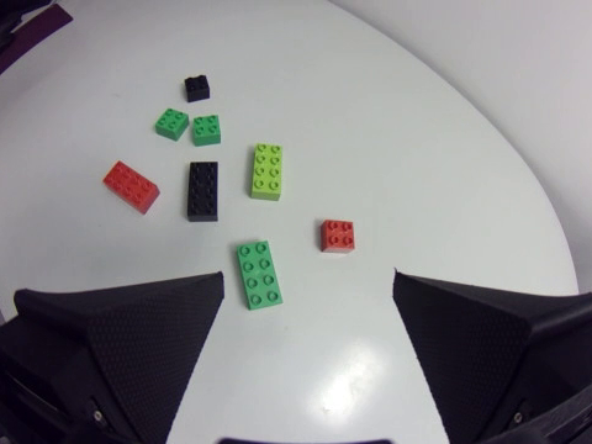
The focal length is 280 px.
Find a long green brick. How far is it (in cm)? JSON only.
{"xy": [258, 271], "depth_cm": 25.6}
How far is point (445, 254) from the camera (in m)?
0.347
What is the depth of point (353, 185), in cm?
35.0
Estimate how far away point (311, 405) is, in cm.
23.1
